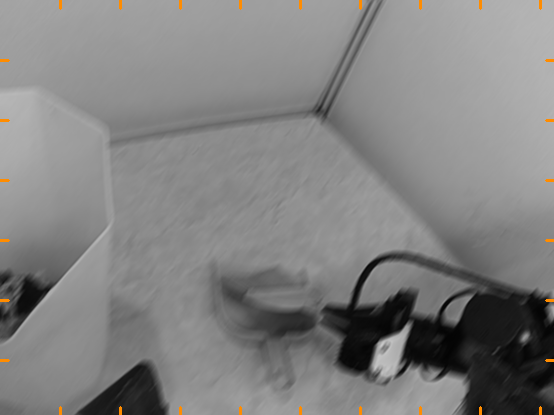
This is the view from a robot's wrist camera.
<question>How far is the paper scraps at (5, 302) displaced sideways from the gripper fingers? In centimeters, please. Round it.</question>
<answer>32 centimeters to the left</answer>
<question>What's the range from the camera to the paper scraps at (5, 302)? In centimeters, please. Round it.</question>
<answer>Around 28 centimeters</answer>
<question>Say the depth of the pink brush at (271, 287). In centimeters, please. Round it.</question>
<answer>Around 53 centimeters</answer>
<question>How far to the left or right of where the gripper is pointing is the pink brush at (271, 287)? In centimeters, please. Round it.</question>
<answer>6 centimeters to the left</answer>
